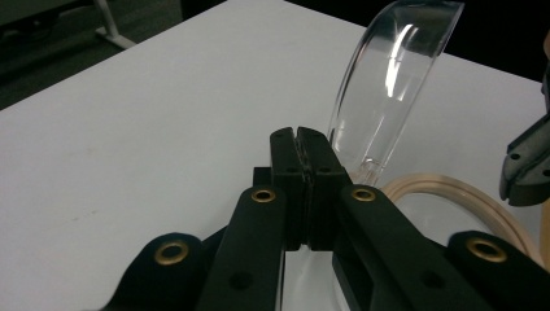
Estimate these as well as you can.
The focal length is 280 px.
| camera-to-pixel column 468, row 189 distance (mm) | 153 |
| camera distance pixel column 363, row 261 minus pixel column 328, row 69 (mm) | -325 |
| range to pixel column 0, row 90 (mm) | 1263 |
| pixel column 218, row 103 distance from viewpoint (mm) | 327 |
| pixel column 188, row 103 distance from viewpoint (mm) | 324 |
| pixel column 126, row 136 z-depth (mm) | 284 |
